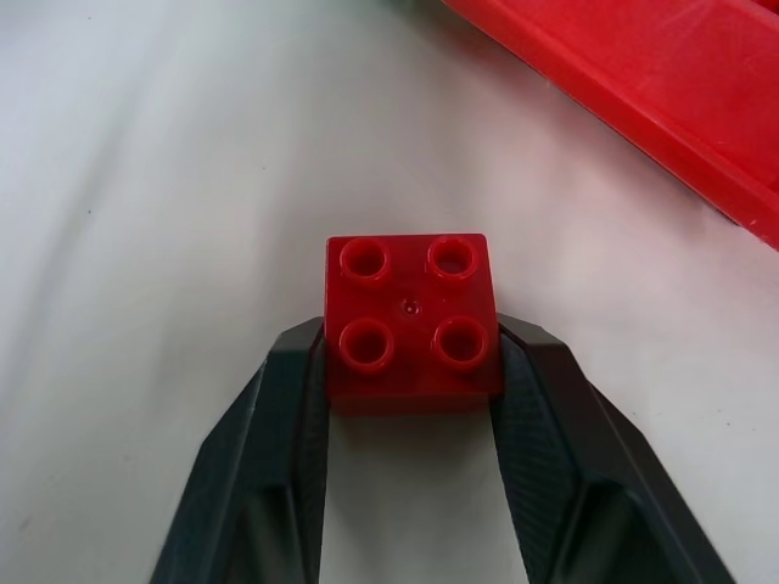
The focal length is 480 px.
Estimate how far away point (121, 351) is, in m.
0.109
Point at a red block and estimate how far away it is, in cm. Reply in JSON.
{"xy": [409, 301], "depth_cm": 8.5}
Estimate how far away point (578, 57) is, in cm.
10.1
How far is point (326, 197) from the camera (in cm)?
12.4
